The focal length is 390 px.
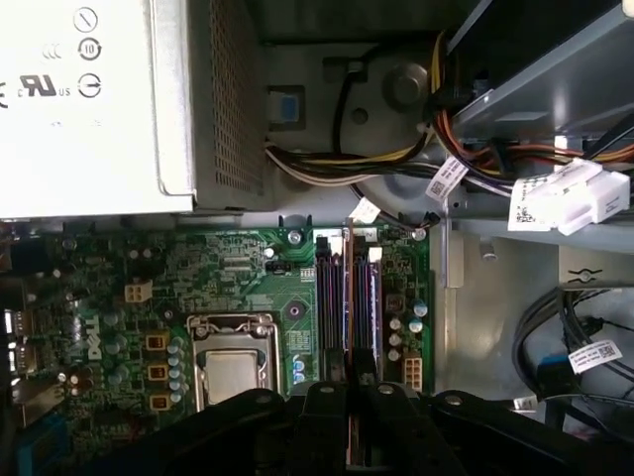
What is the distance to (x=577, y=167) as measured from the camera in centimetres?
11.6

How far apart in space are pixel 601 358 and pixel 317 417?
0.618 feet

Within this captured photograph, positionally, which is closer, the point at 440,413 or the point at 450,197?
the point at 440,413

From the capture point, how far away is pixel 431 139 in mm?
215

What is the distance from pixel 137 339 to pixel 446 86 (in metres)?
0.216

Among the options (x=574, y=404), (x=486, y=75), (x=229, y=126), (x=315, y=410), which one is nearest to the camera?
(x=315, y=410)

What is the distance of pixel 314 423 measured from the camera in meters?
0.092

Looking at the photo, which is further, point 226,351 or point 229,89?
point 226,351

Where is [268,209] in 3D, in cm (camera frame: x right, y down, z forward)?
(-2.7, -1.8, 21.5)

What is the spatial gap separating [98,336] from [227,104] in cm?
18.3

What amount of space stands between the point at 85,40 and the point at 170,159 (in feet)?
0.101

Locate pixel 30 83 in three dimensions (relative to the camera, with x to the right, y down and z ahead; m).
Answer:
(-0.061, -0.034, 0.083)

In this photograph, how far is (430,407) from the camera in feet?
0.347

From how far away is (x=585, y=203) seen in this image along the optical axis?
4.36 inches

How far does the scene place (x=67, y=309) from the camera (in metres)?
0.232

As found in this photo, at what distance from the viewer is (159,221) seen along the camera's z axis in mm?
230

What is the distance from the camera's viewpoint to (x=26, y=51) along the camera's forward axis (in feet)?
0.270

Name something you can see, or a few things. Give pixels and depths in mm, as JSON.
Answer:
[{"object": "processor socket", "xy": [230, 362], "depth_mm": 229}, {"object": "motherboard", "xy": [229, 269], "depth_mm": 230}]
